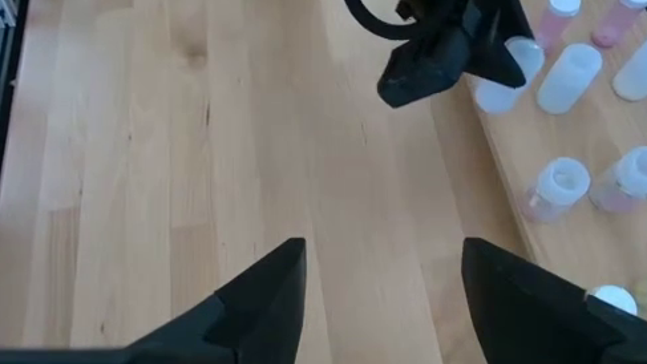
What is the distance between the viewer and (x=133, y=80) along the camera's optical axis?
51.6 centimetres

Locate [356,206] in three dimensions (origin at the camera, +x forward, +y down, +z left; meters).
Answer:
(0.424, 0.024, -0.033)

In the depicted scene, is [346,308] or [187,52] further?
[187,52]

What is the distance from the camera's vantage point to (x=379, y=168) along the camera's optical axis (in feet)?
1.433

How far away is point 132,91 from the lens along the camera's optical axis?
51.0cm

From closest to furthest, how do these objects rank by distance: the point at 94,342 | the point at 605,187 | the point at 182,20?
the point at 605,187
the point at 94,342
the point at 182,20

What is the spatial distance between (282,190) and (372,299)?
0.460 feet

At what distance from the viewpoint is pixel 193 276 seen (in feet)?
1.367

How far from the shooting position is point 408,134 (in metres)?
0.447

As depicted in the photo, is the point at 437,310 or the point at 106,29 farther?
the point at 106,29

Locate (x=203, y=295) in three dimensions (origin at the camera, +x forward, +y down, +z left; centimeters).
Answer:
(40.9, 10.6, 11.2)

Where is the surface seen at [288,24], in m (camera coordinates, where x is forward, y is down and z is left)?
(0.521, -0.191, 0.041)

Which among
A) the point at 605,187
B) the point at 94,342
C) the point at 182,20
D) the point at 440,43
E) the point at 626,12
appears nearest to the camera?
the point at 440,43

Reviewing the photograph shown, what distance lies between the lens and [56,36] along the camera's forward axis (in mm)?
557

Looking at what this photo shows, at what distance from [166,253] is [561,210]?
357mm

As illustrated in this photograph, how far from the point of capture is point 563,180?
1.001 ft

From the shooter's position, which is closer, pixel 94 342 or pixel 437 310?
pixel 437 310

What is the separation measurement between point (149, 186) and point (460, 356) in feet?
1.136

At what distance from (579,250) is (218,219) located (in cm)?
32.8

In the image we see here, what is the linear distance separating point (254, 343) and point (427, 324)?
1.132ft

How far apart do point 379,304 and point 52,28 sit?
1.751ft

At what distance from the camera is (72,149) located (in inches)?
19.25

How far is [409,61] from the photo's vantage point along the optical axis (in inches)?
9.78
